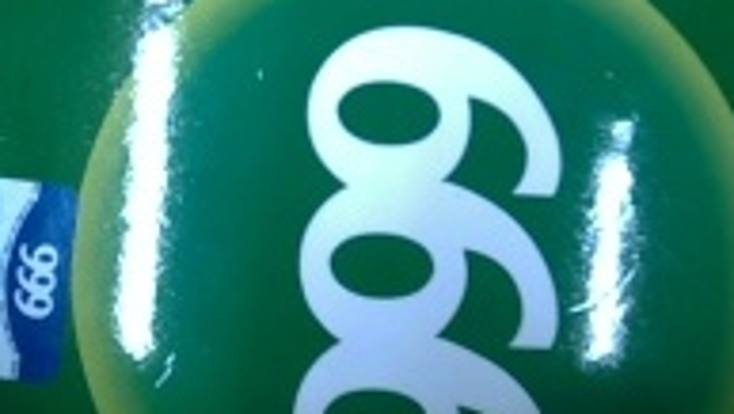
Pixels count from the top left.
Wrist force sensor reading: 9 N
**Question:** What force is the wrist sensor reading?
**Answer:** 9 N

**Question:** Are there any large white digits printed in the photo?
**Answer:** Yes, there are.

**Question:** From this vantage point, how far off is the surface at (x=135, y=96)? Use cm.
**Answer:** 7.0 centimetres

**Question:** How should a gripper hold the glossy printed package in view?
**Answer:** Gently, without crushing or scratching it.

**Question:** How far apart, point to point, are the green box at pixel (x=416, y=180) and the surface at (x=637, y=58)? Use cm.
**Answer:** 2.2 centimetres

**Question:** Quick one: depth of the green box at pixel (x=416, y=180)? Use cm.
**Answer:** 7.2 centimetres

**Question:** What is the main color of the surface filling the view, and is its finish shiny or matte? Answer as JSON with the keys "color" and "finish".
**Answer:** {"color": "green", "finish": "shiny"}

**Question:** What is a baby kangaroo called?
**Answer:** A joey.

